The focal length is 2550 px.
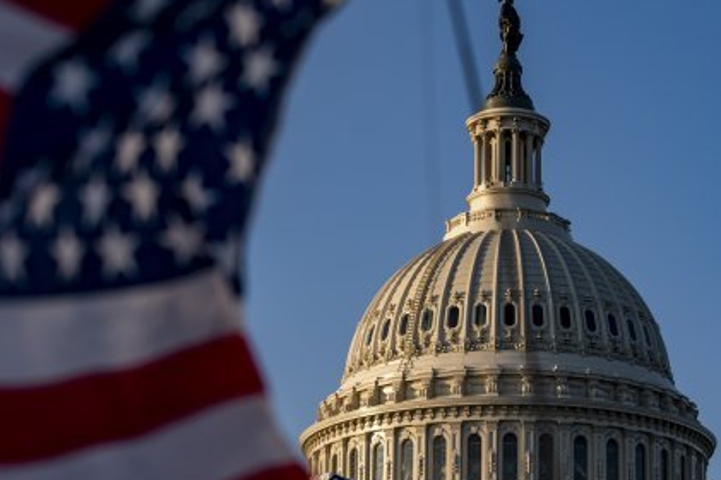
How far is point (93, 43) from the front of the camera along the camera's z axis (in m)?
11.1

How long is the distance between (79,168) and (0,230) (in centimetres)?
47

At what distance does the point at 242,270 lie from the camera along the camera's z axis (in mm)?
11811

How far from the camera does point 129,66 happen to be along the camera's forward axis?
36.7 ft

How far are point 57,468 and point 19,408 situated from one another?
1.02ft

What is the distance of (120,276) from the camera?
11.3 metres

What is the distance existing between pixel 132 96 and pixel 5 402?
4.85 ft

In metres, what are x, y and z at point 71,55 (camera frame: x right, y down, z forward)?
(-1.25, -0.80, 11.00)

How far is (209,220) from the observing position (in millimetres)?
11673

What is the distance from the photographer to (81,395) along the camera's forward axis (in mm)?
10954

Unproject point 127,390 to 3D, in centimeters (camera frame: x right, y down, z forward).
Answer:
(-102, 66, 1115)

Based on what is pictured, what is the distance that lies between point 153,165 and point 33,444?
145 centimetres

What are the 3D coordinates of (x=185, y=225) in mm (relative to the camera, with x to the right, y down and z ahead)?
(-793, -66, 11569)

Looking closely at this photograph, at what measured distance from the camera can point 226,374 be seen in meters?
11.5

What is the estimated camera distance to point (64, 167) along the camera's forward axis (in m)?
11.0

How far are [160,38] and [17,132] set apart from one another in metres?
0.89

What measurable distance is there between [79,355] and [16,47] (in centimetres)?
135

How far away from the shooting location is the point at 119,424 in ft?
36.3
